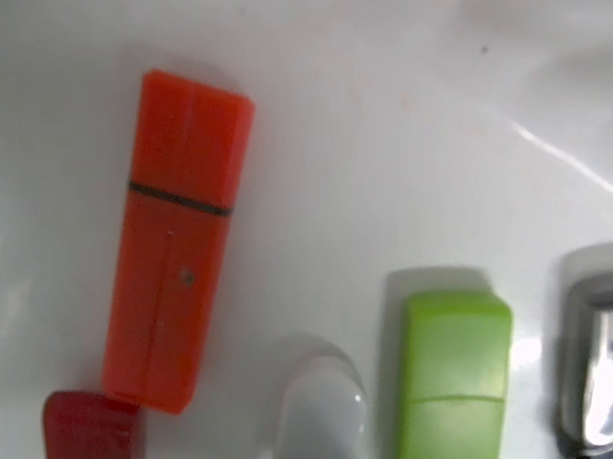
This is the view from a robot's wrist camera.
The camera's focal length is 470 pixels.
The true length of the red usb flash drive @ (193, 122), not its pixel size, is five centimetres.
The distance of the green flash drive @ (459, 323) from the white flash drive @ (324, 393) is about three centimetres.
